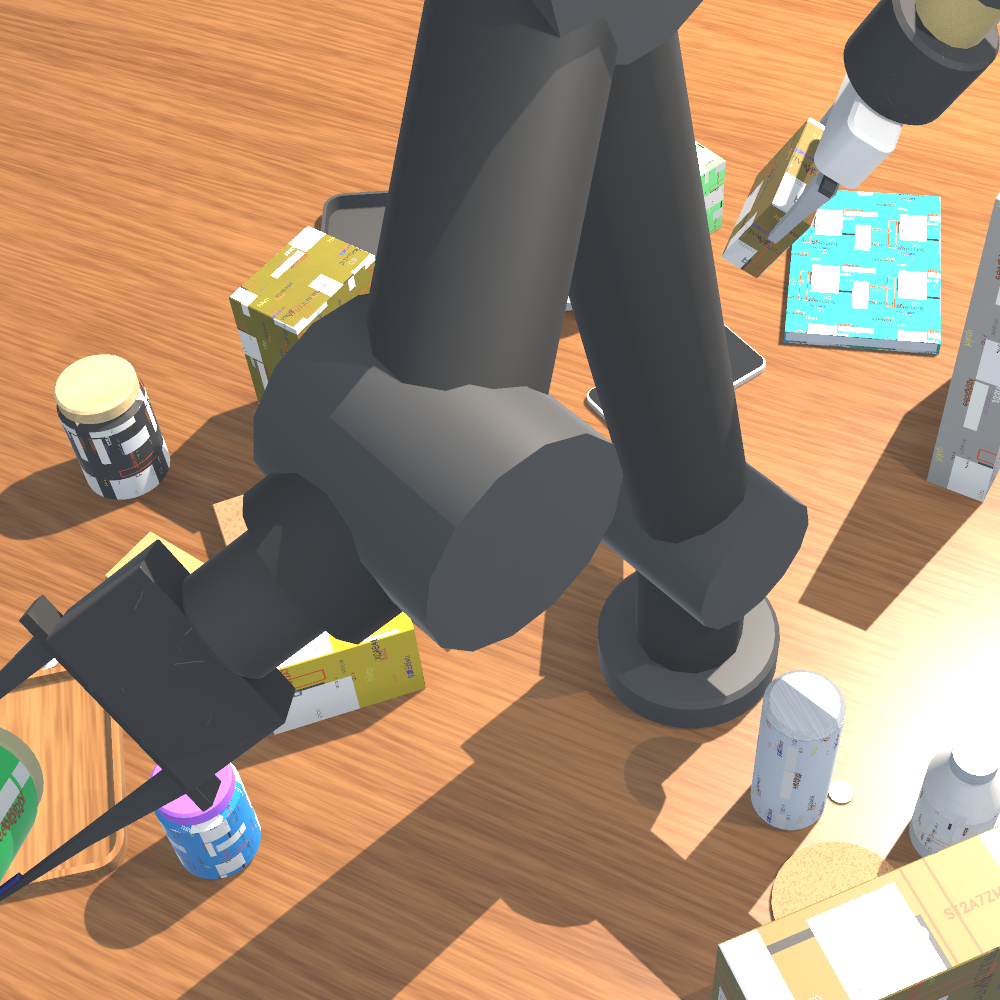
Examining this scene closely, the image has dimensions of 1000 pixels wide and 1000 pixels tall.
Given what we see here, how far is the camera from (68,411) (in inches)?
47.48

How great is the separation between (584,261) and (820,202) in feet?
0.851

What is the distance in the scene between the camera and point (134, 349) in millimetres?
1404

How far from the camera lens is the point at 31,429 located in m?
1.349

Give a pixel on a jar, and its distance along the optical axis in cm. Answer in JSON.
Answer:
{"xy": [111, 426], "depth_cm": 121.6}

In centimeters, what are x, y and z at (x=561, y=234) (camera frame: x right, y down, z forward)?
(2.4, -10.3, 58.0)

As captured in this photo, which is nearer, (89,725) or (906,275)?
(89,725)

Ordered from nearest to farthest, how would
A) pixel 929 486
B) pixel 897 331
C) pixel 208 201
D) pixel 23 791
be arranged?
pixel 23 791 < pixel 929 486 < pixel 897 331 < pixel 208 201

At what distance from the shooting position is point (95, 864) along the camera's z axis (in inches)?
41.82

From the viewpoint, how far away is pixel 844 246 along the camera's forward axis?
4.618ft

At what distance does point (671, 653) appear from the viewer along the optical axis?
108.8cm

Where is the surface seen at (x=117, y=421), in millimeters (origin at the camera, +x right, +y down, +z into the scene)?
(-310, -64, 1217)

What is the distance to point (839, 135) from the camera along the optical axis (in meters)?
0.890

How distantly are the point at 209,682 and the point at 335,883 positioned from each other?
468 mm

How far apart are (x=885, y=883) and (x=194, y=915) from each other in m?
0.495

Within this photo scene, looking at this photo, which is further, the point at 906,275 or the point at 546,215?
the point at 906,275

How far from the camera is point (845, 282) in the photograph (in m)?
1.377

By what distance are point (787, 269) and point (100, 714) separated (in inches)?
29.15
